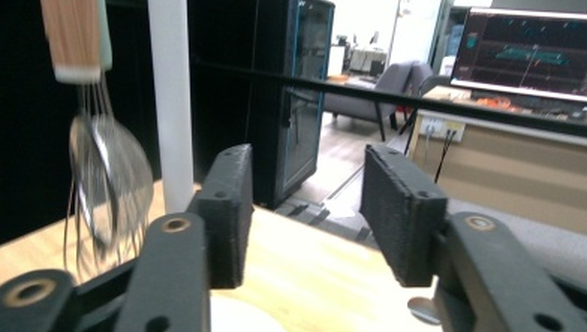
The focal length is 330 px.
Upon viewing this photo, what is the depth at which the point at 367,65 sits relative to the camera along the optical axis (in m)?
4.646

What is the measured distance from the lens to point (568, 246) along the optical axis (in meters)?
1.166

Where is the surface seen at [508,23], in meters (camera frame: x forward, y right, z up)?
(1.401, 0.931, 0.621)

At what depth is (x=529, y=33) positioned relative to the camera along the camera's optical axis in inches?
54.62

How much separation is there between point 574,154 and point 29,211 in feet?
6.380

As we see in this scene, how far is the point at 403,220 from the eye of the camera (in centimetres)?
7.9

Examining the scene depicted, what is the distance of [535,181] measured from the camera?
4.277 ft

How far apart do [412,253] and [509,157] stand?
1.499 metres

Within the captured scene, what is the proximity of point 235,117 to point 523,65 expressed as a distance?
1306 millimetres

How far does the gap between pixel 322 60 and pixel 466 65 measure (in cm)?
78.4

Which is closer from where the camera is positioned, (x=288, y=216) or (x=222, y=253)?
(x=222, y=253)

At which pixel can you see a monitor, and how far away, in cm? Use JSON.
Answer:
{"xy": [532, 53], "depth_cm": 140.8}

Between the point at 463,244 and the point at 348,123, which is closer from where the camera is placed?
the point at 463,244

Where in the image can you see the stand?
(169, 94)

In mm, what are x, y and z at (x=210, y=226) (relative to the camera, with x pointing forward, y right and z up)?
(75, -19, -14)

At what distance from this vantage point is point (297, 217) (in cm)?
184.6

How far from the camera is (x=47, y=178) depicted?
1.092 metres

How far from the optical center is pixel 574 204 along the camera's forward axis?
4.161 ft
